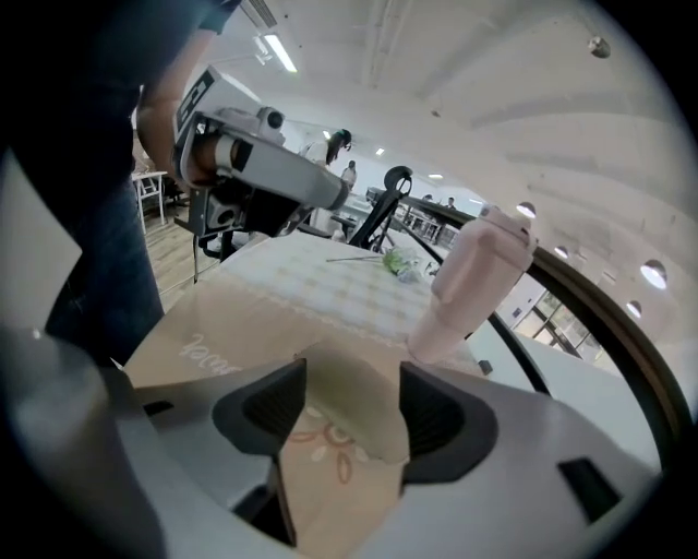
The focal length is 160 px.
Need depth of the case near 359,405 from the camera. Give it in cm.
Roughly 16cm
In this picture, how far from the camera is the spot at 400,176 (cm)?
Roughly 84cm
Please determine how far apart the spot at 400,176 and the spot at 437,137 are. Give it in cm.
Roughly 400cm
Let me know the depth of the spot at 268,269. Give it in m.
Roughly 0.35m
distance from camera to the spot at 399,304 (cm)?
Roughly 40cm
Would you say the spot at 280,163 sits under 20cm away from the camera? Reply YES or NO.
YES
